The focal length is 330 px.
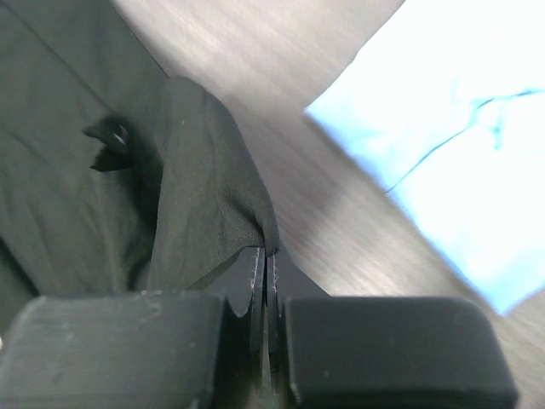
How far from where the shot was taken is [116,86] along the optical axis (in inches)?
14.28

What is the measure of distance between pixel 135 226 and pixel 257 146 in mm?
149

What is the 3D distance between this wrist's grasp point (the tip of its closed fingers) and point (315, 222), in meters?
0.210

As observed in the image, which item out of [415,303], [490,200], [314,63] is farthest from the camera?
[314,63]

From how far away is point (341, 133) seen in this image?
32.3 cm

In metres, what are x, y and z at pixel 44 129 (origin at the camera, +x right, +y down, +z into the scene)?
(-0.267, -0.087, 0.385)

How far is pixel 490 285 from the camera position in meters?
0.298

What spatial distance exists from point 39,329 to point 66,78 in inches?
17.05

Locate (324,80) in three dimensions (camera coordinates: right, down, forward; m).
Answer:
(0.053, -0.128, 0.344)

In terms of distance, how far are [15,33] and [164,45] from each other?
17.7 centimetres

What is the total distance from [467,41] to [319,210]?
7.97 inches

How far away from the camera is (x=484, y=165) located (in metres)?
0.294

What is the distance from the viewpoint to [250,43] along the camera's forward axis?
35.5cm

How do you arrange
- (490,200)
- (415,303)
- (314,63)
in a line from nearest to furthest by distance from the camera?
(415,303) < (490,200) < (314,63)

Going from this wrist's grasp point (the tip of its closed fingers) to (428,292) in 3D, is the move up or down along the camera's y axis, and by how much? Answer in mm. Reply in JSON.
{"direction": "down", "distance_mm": 72}

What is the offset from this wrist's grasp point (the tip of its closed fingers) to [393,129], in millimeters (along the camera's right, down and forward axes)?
(115, -88, 160)

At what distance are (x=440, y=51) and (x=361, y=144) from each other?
10.5 cm

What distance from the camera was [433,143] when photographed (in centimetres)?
30.2

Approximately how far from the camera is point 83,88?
37.1cm

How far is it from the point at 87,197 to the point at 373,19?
1.175 feet

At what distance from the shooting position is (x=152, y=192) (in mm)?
341

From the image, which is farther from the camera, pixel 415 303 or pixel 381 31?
pixel 381 31

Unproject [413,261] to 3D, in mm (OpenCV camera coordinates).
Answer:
(142, 58, 338)

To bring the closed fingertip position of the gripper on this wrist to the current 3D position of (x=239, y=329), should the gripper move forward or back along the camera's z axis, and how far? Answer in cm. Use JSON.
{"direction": "back", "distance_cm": 10.3}

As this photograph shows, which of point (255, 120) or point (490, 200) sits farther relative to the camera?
point (255, 120)

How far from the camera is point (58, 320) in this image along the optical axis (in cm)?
3.3

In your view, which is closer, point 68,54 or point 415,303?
point 415,303
